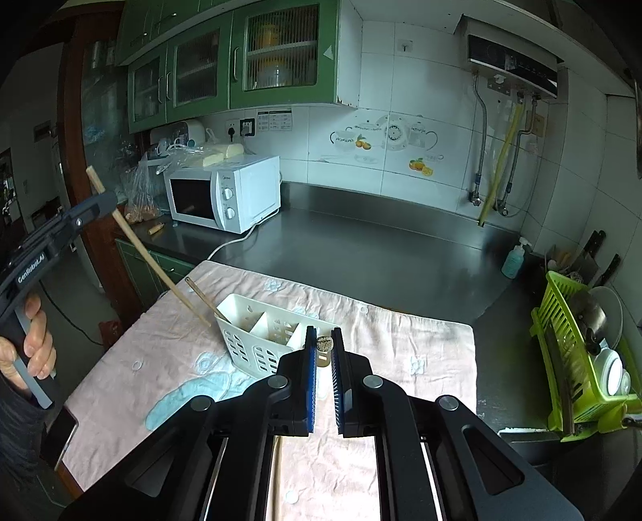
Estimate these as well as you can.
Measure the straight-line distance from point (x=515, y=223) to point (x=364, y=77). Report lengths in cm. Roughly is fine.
~86 cm.
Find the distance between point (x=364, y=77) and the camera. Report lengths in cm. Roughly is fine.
~72 cm.
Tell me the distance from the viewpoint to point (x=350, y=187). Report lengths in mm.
~1016 mm.
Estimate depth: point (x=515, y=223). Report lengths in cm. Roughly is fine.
~79 cm.
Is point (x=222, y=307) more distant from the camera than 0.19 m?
Yes.
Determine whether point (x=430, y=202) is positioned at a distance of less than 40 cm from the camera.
No.
